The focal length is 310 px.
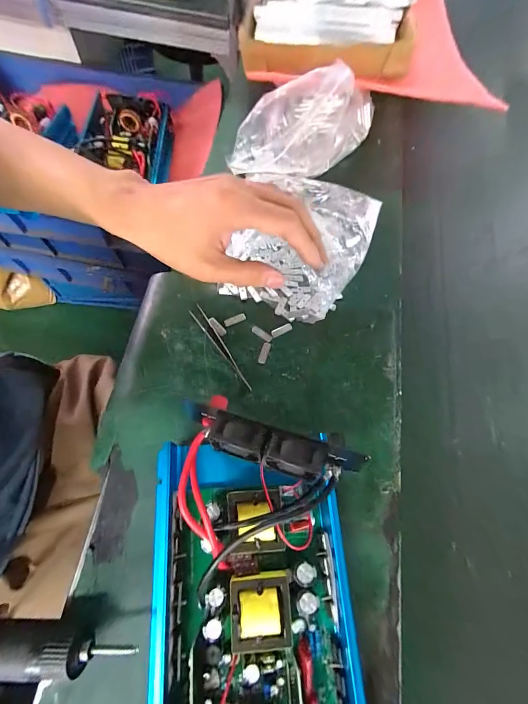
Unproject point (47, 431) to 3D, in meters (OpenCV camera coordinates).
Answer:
(-0.274, 0.100, 0.380)

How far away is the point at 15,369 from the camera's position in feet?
1.21

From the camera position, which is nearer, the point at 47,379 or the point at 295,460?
the point at 295,460

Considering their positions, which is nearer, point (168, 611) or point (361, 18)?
point (168, 611)

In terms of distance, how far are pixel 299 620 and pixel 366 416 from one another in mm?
188

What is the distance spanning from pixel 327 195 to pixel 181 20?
1.771 feet

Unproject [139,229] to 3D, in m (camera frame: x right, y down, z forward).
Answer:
(-0.096, -0.095, 0.238)

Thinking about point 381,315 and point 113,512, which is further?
point 381,315

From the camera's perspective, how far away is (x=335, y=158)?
45.6 cm

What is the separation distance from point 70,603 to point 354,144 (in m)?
0.63

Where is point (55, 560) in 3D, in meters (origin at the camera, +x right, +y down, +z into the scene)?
(-0.241, 0.241, 0.343)

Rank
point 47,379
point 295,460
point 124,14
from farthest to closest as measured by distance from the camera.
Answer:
point 124,14, point 47,379, point 295,460

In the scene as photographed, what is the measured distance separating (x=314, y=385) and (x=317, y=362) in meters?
0.03

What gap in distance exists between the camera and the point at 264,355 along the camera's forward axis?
0.34 metres

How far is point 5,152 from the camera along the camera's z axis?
0.24m

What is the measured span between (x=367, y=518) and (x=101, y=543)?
0.24 metres

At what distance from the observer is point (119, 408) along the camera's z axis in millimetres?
313

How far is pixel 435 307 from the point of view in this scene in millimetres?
541

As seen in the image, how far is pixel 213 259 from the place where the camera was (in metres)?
0.23

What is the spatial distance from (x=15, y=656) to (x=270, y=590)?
0.19 metres

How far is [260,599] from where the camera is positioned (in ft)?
0.73

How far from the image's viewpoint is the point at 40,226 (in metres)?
0.63

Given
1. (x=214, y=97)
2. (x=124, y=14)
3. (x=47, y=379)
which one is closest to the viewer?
(x=47, y=379)
